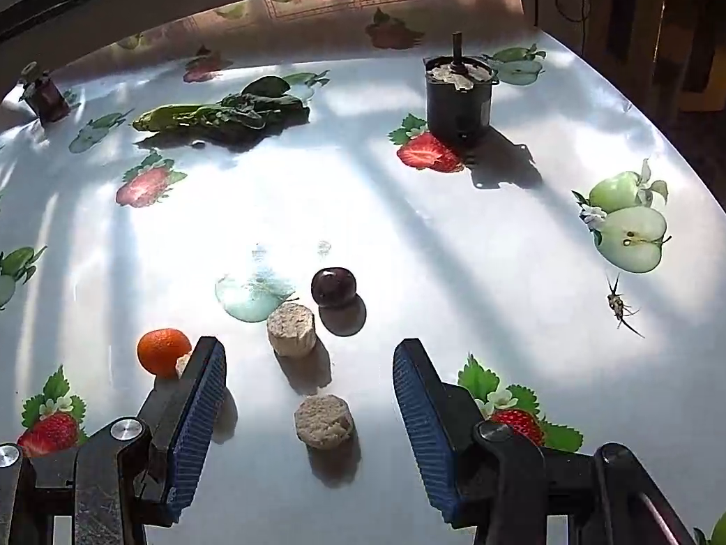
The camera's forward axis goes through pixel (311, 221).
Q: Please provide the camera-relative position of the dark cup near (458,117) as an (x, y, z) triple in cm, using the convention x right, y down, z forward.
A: (12.5, -9.7, 32.8)
